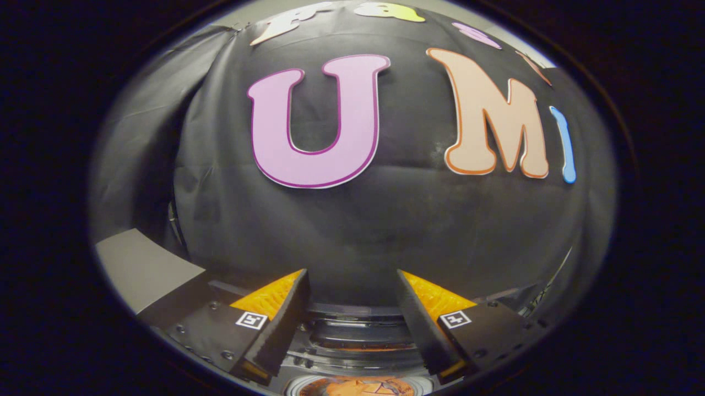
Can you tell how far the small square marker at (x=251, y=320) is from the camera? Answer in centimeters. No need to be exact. That's 6 centimeters.
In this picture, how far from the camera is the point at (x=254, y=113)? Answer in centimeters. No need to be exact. About 30 centimeters.
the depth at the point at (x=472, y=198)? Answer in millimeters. It's 286 millimeters away.
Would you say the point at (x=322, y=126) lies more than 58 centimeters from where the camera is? No
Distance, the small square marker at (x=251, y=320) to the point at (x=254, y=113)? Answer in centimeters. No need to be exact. ~42 centimeters
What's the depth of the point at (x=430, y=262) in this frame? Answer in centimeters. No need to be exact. It's roughly 33 centimeters from the lens.
